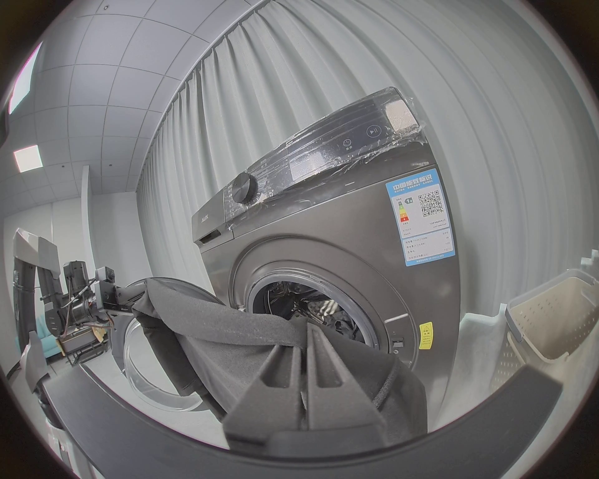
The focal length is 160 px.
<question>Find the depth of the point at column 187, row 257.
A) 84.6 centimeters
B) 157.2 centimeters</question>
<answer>B</answer>
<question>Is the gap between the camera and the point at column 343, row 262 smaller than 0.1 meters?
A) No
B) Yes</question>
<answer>A</answer>
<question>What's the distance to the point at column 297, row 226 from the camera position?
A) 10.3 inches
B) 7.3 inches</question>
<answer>A</answer>
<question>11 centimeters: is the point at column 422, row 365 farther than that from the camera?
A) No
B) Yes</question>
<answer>B</answer>
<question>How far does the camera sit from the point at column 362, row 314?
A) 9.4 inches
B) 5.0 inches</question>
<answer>A</answer>
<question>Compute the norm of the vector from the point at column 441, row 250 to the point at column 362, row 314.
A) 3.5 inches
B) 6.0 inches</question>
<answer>B</answer>
